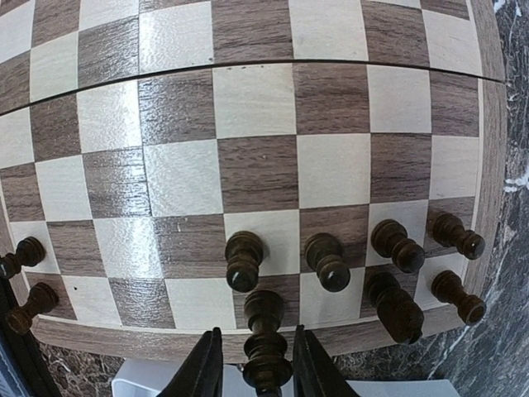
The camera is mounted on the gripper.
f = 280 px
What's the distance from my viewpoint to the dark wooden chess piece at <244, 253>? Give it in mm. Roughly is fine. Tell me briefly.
I'd say 103 millimetres.
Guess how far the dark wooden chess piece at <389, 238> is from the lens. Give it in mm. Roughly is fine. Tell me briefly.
Roughly 106 millimetres from the viewpoint.
